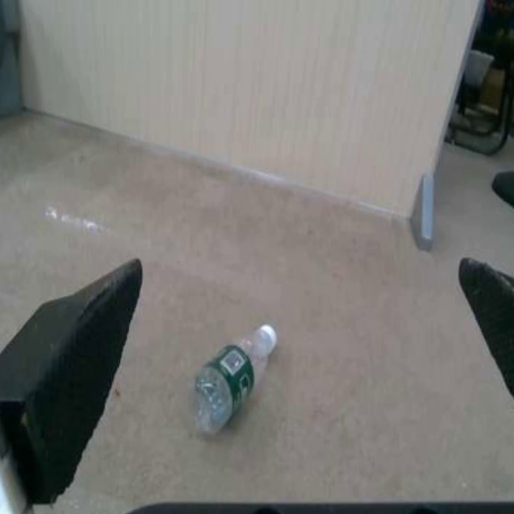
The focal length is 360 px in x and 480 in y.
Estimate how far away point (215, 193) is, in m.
0.945
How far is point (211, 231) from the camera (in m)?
0.805
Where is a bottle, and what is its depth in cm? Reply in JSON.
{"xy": [231, 377], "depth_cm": 43.5}
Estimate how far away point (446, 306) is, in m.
0.739
